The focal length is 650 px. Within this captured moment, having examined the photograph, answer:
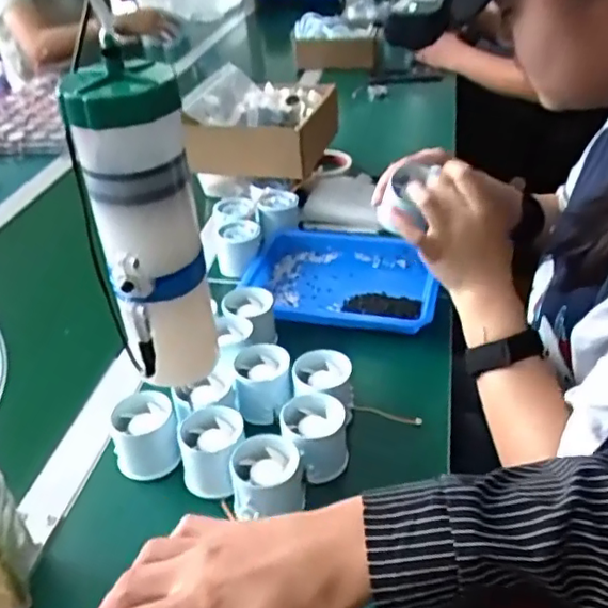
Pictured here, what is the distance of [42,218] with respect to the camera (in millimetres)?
687

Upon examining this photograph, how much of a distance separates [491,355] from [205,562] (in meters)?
0.299

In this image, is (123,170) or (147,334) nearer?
(123,170)

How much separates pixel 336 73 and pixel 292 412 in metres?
1.339

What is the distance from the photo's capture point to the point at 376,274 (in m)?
0.793

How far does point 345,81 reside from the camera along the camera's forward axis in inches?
65.87

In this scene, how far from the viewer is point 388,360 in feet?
2.197

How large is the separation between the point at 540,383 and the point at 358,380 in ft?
0.609

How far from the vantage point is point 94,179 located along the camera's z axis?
332 mm

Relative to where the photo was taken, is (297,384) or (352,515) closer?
(352,515)

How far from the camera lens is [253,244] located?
79.2cm

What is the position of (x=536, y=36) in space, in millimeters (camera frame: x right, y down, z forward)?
(162, -187, 454)

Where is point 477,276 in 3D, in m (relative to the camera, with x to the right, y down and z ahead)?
(0.148, -0.023, 0.554)

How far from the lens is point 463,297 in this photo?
0.563 m

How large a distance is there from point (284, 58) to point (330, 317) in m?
2.086

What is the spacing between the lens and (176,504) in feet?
1.819

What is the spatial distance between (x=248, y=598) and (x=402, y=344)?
37.6 centimetres

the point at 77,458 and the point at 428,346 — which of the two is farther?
the point at 428,346

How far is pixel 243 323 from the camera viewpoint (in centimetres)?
64.8

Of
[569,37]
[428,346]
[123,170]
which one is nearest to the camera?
[123,170]

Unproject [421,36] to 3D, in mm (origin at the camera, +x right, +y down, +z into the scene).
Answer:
(110, -248, 604)

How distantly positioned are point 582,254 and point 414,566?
301 millimetres

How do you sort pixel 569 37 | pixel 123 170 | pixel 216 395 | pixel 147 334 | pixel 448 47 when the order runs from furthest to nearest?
pixel 448 47 → pixel 216 395 → pixel 569 37 → pixel 147 334 → pixel 123 170
